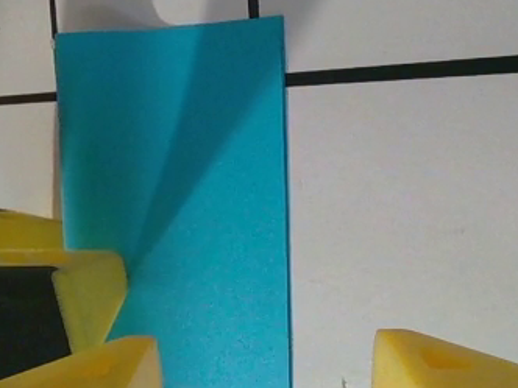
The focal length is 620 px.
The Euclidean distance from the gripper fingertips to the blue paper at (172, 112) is 12.3 cm.
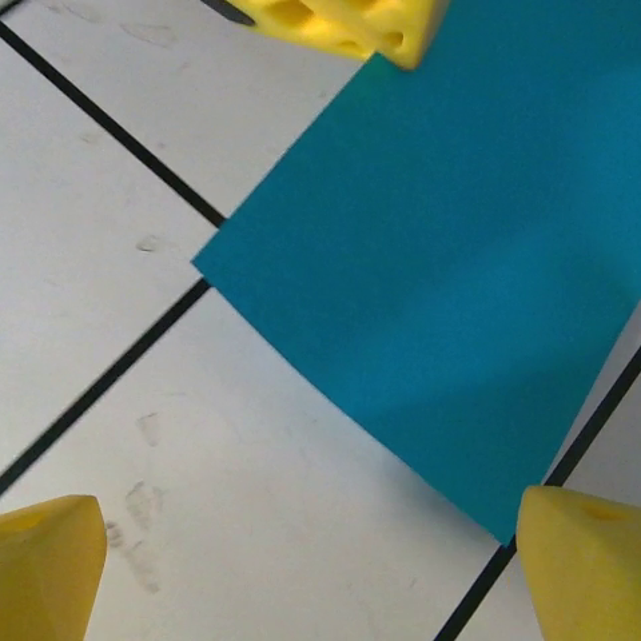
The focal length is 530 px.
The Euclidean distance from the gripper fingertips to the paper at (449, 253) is 6.9 cm.
